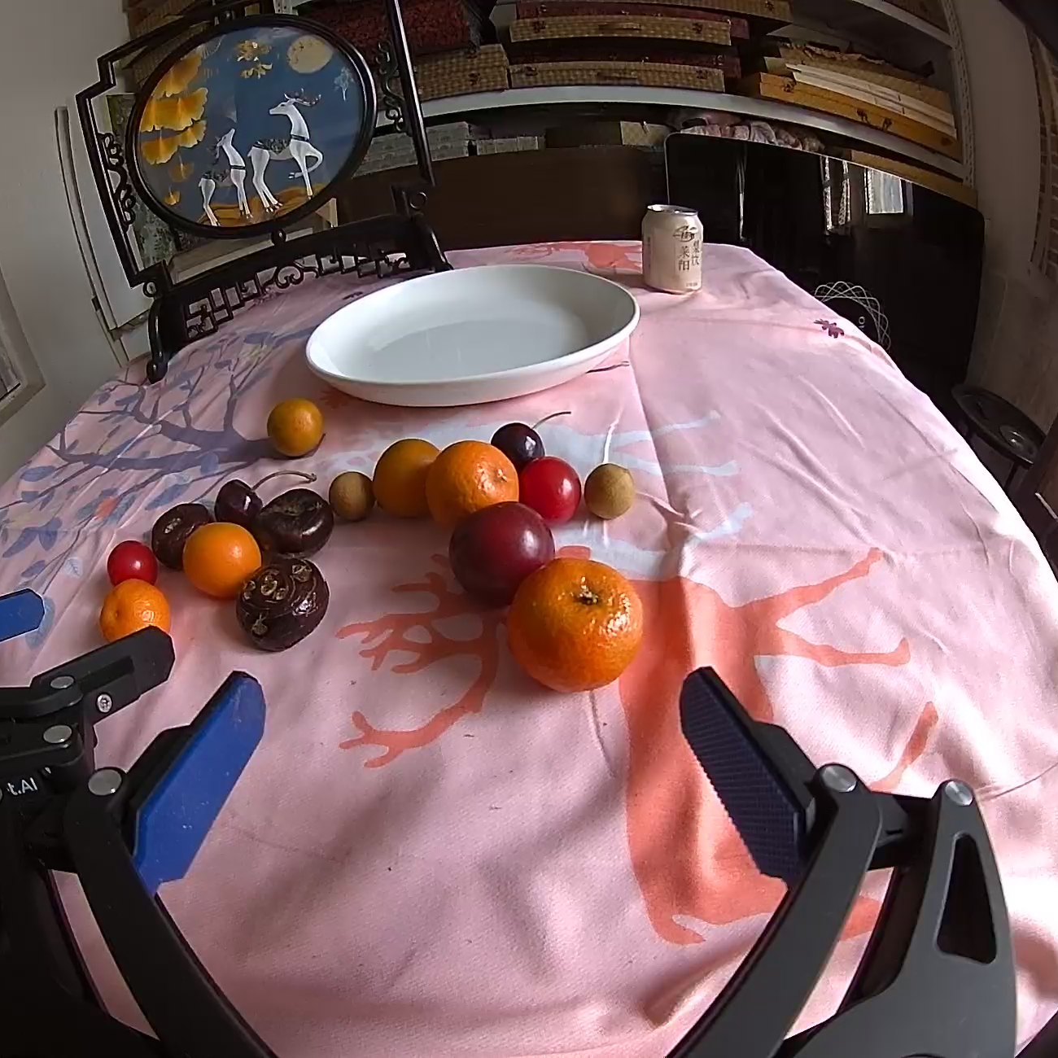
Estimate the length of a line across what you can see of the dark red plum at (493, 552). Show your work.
Actual size ≈ 3.9 cm
Endpoints: (461, 585), (534, 512)
Size in pixels = √((534 − 461)² + (585 − 512)²) = 103 px
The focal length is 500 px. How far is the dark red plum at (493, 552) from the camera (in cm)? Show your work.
Depth = focal length × actual size / size in pixels = 500 × 3.9 / 103 = 18.9 cm
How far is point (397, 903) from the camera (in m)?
0.117
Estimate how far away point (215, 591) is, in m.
0.206
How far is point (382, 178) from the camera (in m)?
1.054
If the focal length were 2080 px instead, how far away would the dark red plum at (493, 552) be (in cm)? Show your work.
Depth = focal length × actual size / size in pixels = 2080 × 3.9 / 103 = 78.8 cm
